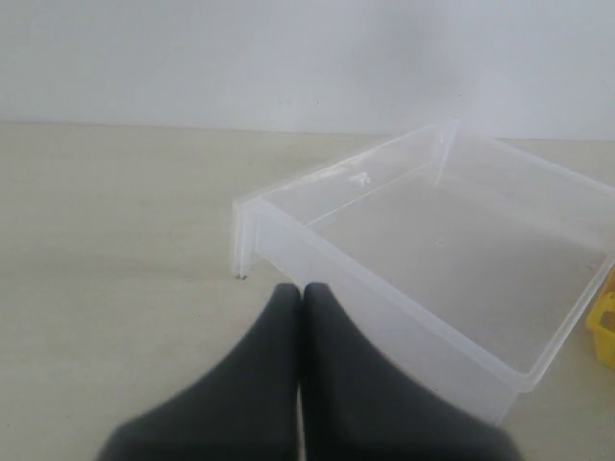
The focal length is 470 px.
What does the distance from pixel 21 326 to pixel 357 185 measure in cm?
31.5

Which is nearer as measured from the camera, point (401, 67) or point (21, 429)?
point (21, 429)

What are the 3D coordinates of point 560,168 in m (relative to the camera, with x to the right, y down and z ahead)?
(0.256, -0.041, 0.479)

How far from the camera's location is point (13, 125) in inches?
22.42

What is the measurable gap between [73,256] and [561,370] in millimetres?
379

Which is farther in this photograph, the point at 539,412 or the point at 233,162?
the point at 233,162

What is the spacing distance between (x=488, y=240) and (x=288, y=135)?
0.929ft

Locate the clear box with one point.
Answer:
(384, 287)

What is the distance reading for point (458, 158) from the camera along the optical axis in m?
0.57

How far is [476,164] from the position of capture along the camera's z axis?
21.63 inches

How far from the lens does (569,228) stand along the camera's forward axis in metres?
0.48

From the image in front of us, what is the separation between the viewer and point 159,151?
1.802 ft

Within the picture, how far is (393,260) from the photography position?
1.389 feet

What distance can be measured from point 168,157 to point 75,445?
338 millimetres

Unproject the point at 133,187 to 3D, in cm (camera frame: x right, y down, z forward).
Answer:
(-17.4, -2.2, 48.0)

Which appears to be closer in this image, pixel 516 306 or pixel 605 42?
pixel 516 306

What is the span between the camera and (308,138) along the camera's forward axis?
0.62 metres

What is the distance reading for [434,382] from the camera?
0.30 m
